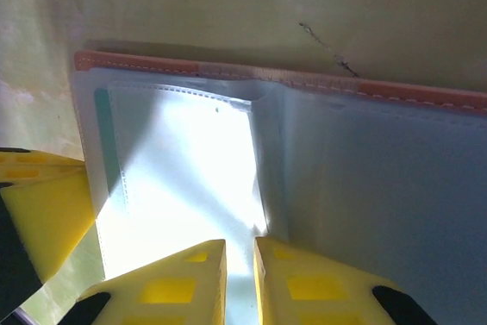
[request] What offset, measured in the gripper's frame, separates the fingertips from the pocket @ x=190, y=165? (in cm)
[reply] left: 1.5, up: 2.0 and forward: 1.4
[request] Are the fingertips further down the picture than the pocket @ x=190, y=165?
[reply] yes
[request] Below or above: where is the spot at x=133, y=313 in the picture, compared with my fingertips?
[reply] below
